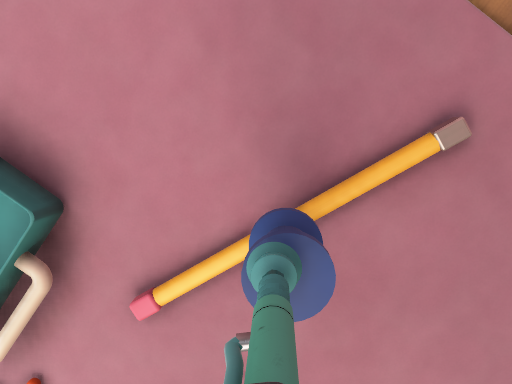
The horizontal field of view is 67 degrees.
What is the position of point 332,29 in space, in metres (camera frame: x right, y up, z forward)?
(0.065, 0.138, 0.326)

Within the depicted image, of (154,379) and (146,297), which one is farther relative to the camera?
(154,379)

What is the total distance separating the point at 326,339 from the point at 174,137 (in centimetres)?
24.1

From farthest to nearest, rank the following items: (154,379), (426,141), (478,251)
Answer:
(154,379) > (478,251) > (426,141)

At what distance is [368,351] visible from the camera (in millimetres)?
373

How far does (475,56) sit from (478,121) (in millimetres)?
54

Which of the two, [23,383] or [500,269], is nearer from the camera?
[500,269]

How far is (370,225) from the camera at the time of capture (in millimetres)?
352

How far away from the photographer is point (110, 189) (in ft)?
1.18

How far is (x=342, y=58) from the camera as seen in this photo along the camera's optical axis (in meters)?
0.33

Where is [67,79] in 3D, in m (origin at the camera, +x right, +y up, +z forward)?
(-0.169, 0.101, 0.345)

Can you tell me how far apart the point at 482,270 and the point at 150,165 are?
0.32m

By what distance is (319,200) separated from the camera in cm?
33.5

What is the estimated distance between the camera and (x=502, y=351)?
365 millimetres

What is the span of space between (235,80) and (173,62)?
57 mm

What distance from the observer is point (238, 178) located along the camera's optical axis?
35.1 centimetres

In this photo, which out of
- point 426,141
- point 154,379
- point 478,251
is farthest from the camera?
point 154,379

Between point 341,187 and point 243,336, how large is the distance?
20.7 cm

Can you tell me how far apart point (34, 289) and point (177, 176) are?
6.30 inches

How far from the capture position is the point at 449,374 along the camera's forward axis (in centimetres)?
37.2

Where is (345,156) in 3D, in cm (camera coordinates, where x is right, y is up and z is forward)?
(8.0, 3.2, 34.3)

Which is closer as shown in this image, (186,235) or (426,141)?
(426,141)

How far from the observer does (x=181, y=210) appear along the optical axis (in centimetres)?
35.9
